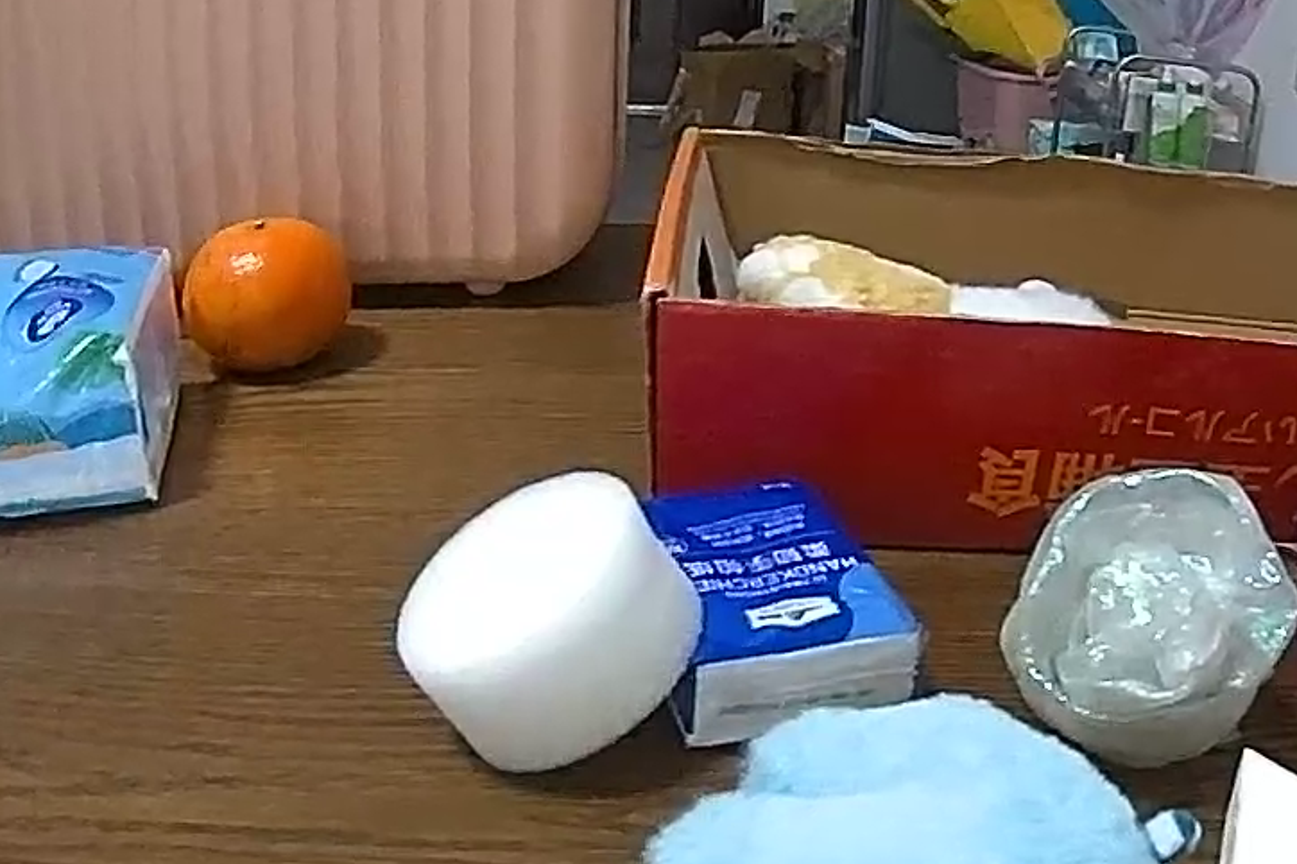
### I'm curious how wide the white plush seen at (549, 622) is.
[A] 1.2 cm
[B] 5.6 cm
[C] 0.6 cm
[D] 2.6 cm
B

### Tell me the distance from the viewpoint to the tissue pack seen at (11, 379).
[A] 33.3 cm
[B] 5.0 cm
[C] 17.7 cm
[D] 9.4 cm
A

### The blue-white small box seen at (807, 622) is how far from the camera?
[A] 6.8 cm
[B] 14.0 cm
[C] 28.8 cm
C

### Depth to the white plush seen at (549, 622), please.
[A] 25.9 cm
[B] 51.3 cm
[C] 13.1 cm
A

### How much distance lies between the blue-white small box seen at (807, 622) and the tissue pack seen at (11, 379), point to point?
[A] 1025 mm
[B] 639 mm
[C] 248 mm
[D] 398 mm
C

